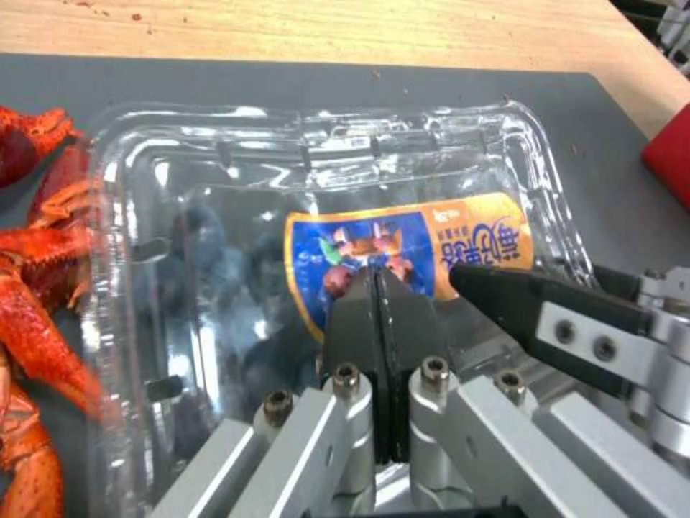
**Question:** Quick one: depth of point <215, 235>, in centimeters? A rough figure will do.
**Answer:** 17 cm.

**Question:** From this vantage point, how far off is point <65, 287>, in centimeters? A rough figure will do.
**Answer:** 13 cm.

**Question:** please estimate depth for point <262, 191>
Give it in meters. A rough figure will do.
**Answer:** 0.19 m.

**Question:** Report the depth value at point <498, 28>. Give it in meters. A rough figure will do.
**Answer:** 0.38 m.

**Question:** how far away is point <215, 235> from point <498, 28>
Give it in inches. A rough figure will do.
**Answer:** 14 in.

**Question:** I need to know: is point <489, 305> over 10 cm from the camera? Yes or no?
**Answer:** Yes.

